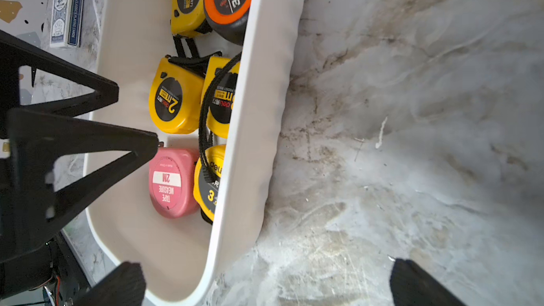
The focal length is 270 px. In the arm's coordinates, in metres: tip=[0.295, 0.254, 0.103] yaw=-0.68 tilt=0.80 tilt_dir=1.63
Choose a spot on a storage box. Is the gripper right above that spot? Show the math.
Storage box: pixel (133, 233)
Going straight down, the gripper lands at: (348, 222)
Gap right in the image ≈ -0.160 m
Gap up in the image ≈ -0.023 m
Image right, in the arm's axes = (cos(yaw), sin(yaw)) = (cos(-0.68), sin(-0.68)) = (0.778, -0.629)
Image up, in the arm's axes = (-sin(yaw), cos(yaw)) = (0.629, 0.778)
Move = gap right * image right + gap up * image up = -0.160 * (0.778, -0.629) + (-0.023) * (0.629, 0.778) = (-0.139, 0.083) m
Goal = tip + move = (0.295, 0.254) + (-0.139, 0.083) = (0.156, 0.337) m
Length of the move = sqrt((-0.139)^2 + 0.083^2) = 0.162 m
Lined up (within 0.02 m)? 0.162 >= 0.02, so no
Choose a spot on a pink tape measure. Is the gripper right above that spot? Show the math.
Pink tape measure: pixel (173, 163)
Going straight down, the gripper lands at: (348, 222)
Gap right in the image ≈ -0.142 m
Gap up in the image ≈ 0.031 m
Image right, in the arm's axes = (cos(yaw), sin(yaw)) = (cos(-0.68), sin(-0.68)) = (0.778, -0.629)
Image up, in the arm's axes = (-sin(yaw), cos(yaw)) = (0.629, 0.778)
Move = gap right * image right + gap up * image up = -0.142 * (0.778, -0.629) + 0.031 * (0.629, 0.778) = (-0.091, 0.113) m
Goal = tip + move = (0.295, 0.254) + (-0.091, 0.113) = (0.204, 0.367) m
Length of the move = sqrt((-0.091)^2 + 0.113^2) = 0.145 m
Lined up (within 0.02 m)? 0.145 >= 0.02, so no
